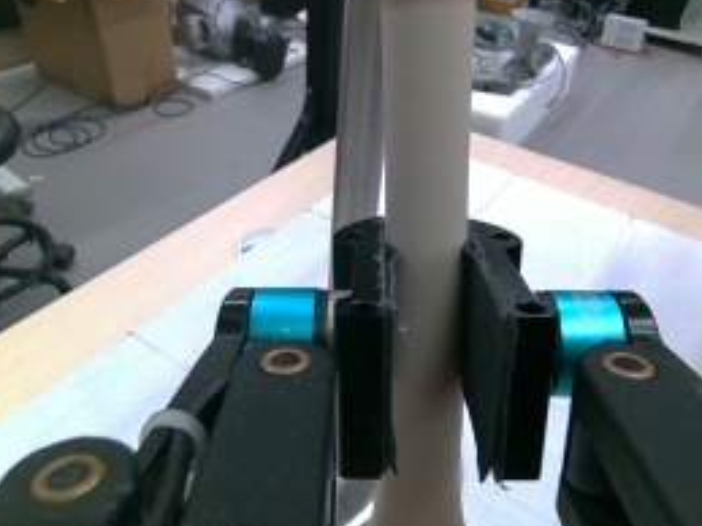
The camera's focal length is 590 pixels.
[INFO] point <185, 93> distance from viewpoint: 236 cm
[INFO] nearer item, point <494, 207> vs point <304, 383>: Point <304, 383>
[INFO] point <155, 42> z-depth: 221 cm
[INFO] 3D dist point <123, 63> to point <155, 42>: 16 cm
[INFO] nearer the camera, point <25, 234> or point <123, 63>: Point <25, 234>
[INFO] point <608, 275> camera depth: 50 cm
